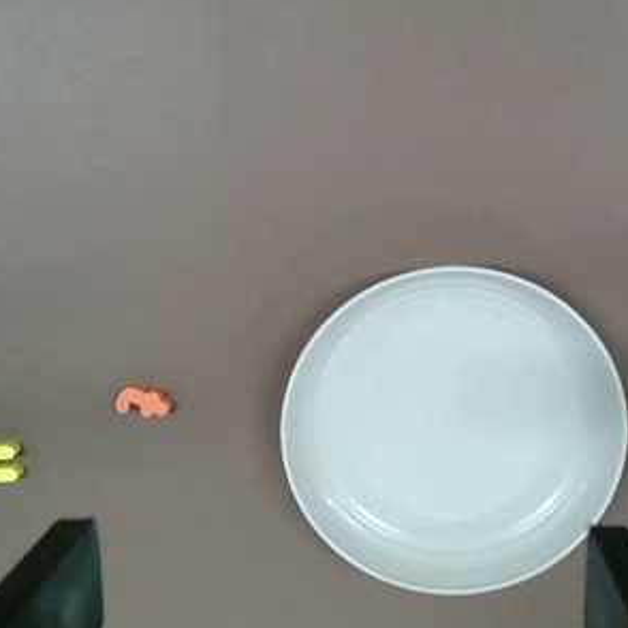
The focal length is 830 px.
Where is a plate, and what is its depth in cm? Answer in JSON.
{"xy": [453, 415], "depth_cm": 49.1}
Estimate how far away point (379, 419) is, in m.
0.491
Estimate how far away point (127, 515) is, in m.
0.509
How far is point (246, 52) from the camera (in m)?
0.465
